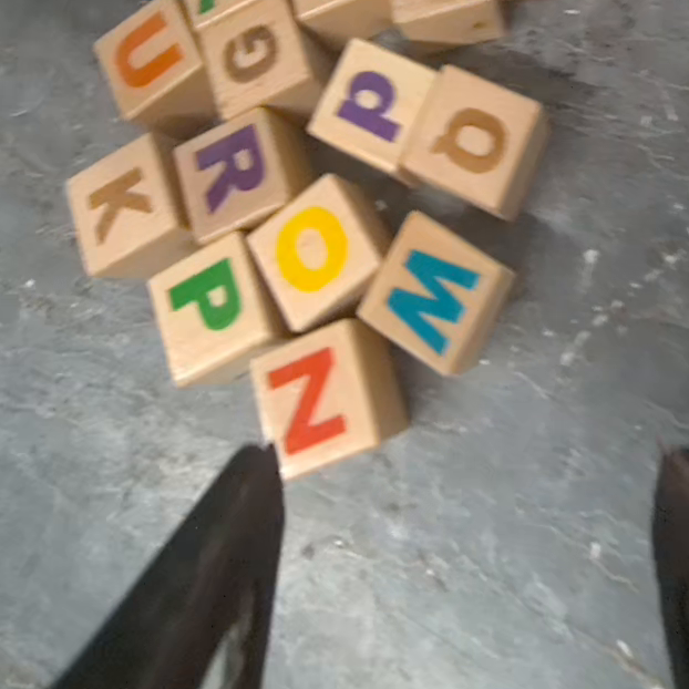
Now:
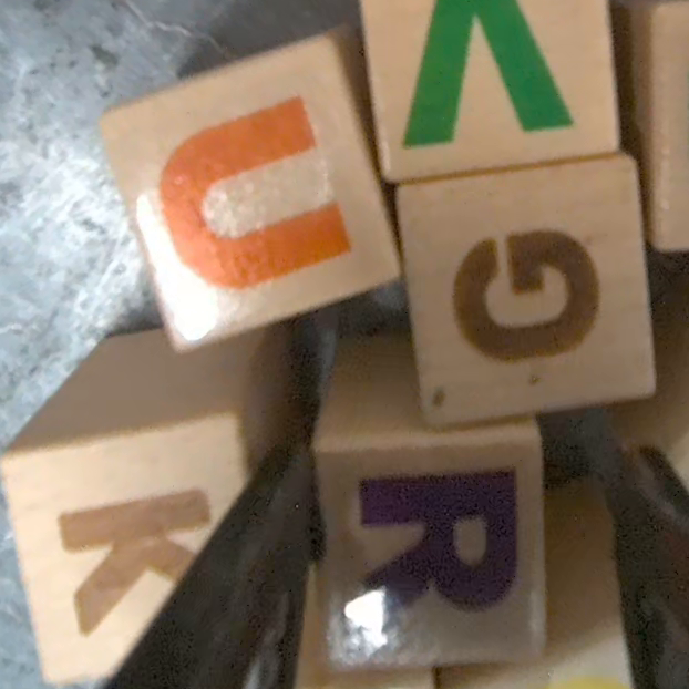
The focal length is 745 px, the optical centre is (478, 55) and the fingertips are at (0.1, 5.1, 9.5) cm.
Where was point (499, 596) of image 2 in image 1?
[260, 181]
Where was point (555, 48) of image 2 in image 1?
out of view
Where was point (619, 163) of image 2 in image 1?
out of view
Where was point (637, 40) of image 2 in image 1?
out of view
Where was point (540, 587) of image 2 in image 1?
[278, 173]
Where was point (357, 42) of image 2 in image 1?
out of view
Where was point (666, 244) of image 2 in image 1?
[302, 17]
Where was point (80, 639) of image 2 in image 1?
[99, 247]
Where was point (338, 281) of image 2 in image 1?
[180, 72]
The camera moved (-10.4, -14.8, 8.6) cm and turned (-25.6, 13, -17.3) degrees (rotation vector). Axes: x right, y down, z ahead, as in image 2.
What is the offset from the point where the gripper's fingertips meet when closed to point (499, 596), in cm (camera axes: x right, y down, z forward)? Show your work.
Same point in image 1: (260, 181)
Lens distortion: small
With the camera's turn undone = (260, 181) rotated by (25.6, -13, 17.3) degrees = (65, -272)
Parallax in y = -272 - 596 = -868 px
Pixels from centre = -272 - 55 = -327 px
Depth = (focal length * move down - pixels from centre * move ahead) / parallax = (745 * (-14.8) - (-327) * 8.6) / (-868) = (-11026 - (-2812.2)) / (-868) = -8213.8 / (-868) = 9.5 cm
Right of the camera ≈ 0.3 cm
Down from the camera ≈ 6.4 cm
From the fingertips = (right, down, depth) - fingertips = (0.3, 6.4, 9.5) - (0.1, 5.1, 9.5) = (0.2, 1.3, 0.0) cm
Between the fingers? maybe
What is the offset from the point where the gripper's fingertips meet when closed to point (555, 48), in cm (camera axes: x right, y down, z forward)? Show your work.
Same point in image 1: out of view, so can't triangulate
Estimated depth ≈ 9.0 cm
Right of the camera = (x - centre x) * depth / focal length = (555 - 478) * 9.0 / 745 = 0.9 cm
Down from the camera = (y - centre y) * depth / focal length = (48 - 55) * 9.0 / 745 = -0.1 cm
From the fingertips = (right, down, depth) - fingertips = (0.9, -0.1, 9.0) - (0.1, 5.1, 9.5) = (0.8, -5.2, -0.5) cm
Between the fingers? no
